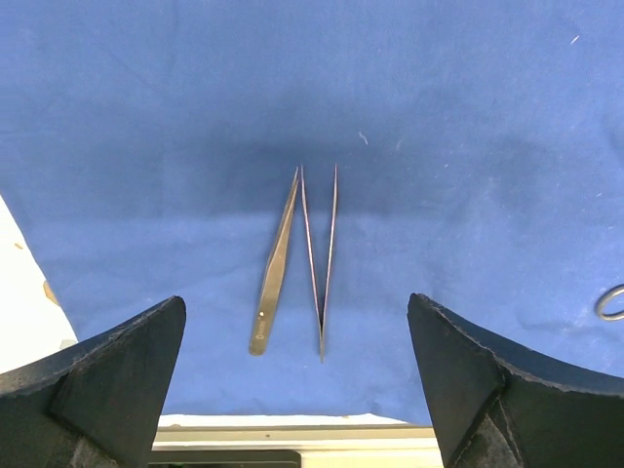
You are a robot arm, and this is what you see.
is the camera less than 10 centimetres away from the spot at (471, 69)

no

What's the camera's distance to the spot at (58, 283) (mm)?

218 millimetres

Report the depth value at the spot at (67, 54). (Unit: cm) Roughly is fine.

16 centimetres

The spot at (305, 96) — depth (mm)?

161 millimetres

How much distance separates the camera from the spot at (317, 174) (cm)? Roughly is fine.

18 centimetres

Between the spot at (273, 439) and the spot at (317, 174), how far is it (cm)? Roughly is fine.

23 centimetres

